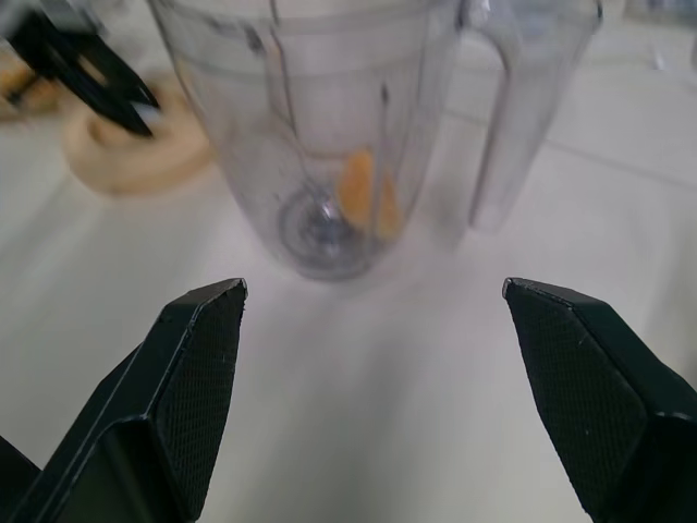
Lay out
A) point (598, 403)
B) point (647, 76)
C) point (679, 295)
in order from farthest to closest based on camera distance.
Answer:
point (647, 76) → point (679, 295) → point (598, 403)

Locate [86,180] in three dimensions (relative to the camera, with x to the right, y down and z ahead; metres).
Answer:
(-0.197, -0.062, 0.327)

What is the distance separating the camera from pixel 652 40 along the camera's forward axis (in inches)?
16.44

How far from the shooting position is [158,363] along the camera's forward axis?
0.063 m

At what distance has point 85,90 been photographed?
0.310 meters

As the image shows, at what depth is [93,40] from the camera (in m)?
0.312

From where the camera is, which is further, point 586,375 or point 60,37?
point 60,37

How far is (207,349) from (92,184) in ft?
1.023

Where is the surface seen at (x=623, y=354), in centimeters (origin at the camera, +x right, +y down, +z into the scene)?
(4.2, 1.4, 6.4)

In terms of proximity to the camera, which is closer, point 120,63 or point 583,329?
point 583,329

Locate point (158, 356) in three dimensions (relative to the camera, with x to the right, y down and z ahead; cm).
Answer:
(-2.8, 1.4, 6.5)

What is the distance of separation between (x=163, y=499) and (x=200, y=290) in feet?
0.131

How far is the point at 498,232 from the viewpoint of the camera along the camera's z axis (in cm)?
29.1

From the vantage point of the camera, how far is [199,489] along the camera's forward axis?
6.8 centimetres

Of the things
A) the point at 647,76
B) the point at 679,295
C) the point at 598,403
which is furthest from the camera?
the point at 647,76

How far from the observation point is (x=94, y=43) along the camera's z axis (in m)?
0.312

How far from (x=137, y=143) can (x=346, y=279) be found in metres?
0.207

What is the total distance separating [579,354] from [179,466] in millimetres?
65

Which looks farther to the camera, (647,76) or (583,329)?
(647,76)

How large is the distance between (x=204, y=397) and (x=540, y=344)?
0.209ft

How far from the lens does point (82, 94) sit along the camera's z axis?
31.2cm

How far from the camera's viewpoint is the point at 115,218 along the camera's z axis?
32.5 cm
